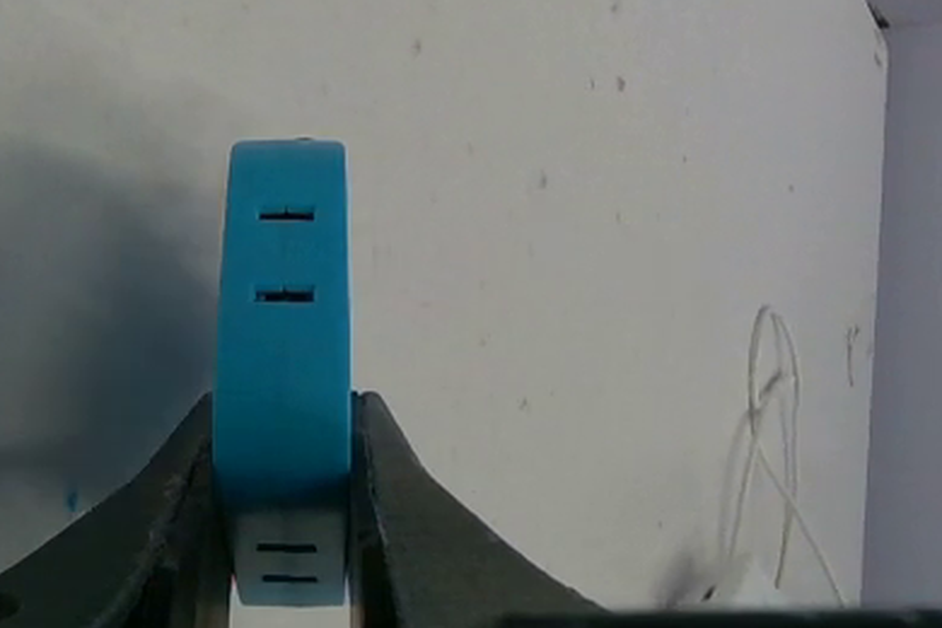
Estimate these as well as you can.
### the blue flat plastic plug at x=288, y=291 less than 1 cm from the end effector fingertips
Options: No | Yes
No

